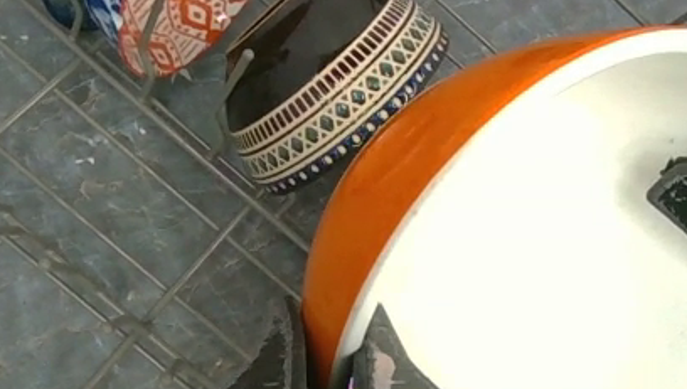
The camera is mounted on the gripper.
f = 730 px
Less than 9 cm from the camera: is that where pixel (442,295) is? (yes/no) No.
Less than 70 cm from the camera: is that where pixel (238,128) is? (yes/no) Yes.
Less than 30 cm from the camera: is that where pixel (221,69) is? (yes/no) No.
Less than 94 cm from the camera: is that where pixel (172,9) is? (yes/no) Yes.
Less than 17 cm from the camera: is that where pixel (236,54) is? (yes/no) No.
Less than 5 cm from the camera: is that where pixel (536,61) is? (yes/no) No.
